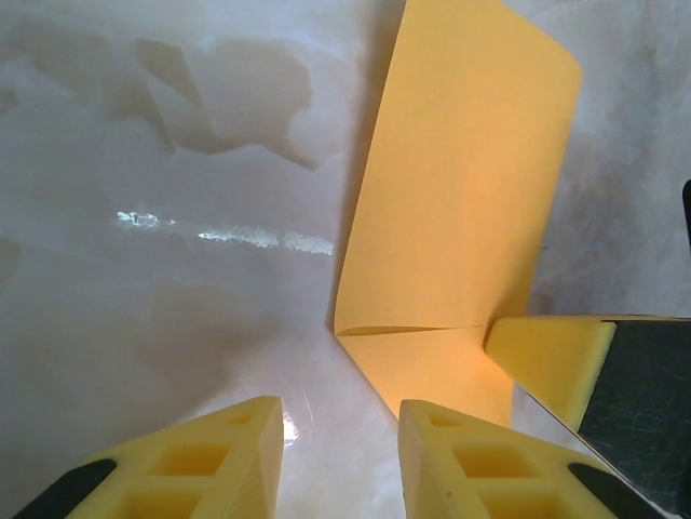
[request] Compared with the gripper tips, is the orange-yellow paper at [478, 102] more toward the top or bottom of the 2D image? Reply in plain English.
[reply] The orange-yellow paper at [478, 102] is closer to the top edge than the gripper tips.
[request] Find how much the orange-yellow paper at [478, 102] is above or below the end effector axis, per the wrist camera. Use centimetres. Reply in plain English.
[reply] About 5.8 cm up.
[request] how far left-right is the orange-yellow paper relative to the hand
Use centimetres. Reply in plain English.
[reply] Best guess: 4.5 cm to the right.
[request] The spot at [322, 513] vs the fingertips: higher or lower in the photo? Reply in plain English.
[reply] The spot at [322, 513] is lower in the photo.
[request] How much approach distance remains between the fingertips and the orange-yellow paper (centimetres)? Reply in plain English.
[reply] 8.0 cm or so.
